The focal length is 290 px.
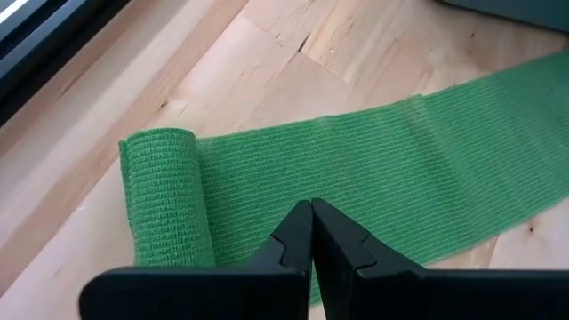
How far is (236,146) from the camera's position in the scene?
165 millimetres

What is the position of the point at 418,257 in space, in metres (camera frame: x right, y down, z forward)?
(0.079, 0.056, 0.171)

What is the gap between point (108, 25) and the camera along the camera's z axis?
16.7 centimetres

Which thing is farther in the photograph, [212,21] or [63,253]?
[212,21]

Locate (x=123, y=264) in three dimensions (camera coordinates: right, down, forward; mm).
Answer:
(-81, 50, 141)

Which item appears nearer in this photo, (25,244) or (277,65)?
(25,244)

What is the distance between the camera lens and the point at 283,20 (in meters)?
0.19

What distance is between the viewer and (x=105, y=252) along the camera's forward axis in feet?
0.46

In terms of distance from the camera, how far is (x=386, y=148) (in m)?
0.18

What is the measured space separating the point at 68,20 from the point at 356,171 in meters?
0.18

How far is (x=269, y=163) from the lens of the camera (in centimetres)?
16.6

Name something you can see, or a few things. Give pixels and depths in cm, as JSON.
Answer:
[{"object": "short roll", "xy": [161, 200], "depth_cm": 12.1}, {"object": "flat strip", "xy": [356, 169], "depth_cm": 17.6}]

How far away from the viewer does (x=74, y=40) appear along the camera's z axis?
0.16 metres

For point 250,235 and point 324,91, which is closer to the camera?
point 250,235

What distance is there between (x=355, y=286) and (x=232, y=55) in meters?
0.16

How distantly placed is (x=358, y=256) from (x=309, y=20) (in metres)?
0.18

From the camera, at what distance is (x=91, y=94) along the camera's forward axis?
15.7 cm

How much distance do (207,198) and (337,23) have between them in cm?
14.6
